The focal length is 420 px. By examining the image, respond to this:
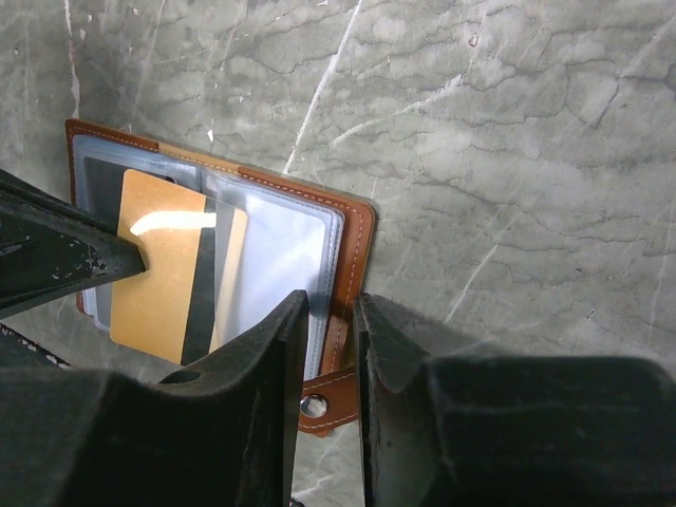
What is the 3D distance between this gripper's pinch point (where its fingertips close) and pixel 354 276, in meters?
0.010

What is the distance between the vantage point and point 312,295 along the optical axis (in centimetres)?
15.5

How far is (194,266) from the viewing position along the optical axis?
6.82 inches

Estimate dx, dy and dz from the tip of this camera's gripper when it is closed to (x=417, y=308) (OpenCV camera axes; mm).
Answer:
(28, 3, -6)

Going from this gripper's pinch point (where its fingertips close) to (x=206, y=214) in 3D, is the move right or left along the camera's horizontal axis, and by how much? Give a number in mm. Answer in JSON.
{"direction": "left", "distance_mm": 53}

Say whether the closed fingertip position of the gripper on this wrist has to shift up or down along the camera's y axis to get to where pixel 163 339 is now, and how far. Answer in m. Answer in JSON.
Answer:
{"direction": "down", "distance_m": 0.024}

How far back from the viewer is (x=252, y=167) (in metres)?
0.159

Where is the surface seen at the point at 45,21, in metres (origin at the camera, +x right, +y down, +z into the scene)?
(-0.138, -0.105, 0.189)

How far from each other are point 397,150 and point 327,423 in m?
0.111

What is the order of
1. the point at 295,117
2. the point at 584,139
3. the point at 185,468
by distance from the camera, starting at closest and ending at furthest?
the point at 185,468, the point at 584,139, the point at 295,117

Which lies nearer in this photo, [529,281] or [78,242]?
[529,281]

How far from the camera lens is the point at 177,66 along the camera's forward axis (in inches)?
6.38

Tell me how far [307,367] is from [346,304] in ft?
0.110

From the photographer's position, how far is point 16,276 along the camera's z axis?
0.151 m

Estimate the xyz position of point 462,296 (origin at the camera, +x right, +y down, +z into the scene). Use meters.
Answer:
(0.038, 0.015, 0.135)

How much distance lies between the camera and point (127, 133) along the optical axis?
183mm

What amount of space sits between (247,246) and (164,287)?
47 mm

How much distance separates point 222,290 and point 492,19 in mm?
136

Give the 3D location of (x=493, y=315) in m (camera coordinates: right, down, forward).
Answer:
(0.047, 0.021, 0.132)

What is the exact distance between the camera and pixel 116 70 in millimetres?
178

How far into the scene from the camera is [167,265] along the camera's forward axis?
176 mm

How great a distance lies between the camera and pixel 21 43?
201mm

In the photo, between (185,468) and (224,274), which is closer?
(185,468)

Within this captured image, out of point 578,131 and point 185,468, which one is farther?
point 578,131

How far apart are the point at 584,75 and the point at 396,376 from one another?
90 mm

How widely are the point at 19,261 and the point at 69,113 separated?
86 millimetres

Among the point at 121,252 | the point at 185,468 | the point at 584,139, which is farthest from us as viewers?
the point at 121,252
